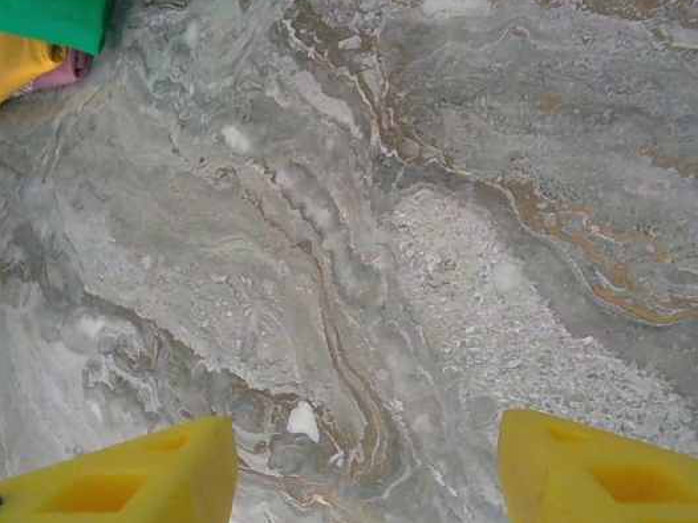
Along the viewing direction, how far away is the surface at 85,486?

That's 7.3 centimeters.

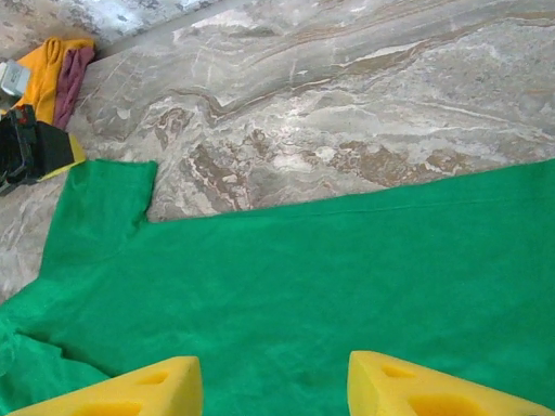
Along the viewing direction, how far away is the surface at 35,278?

That's 49.3 centimeters.

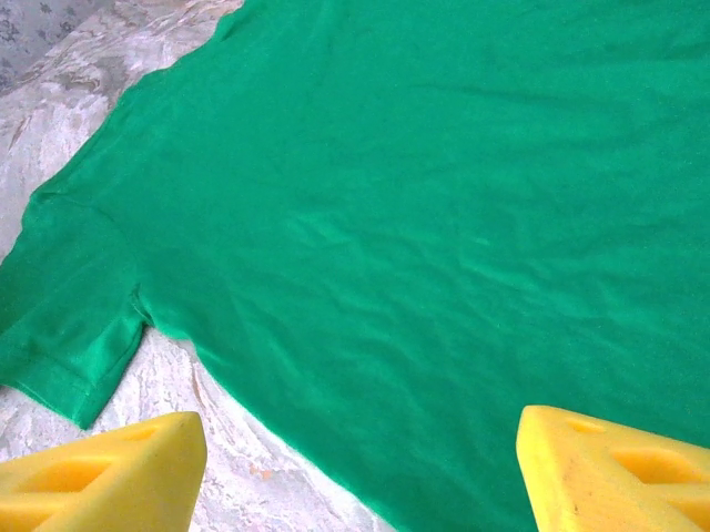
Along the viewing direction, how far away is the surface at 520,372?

That's 19.0 centimeters.

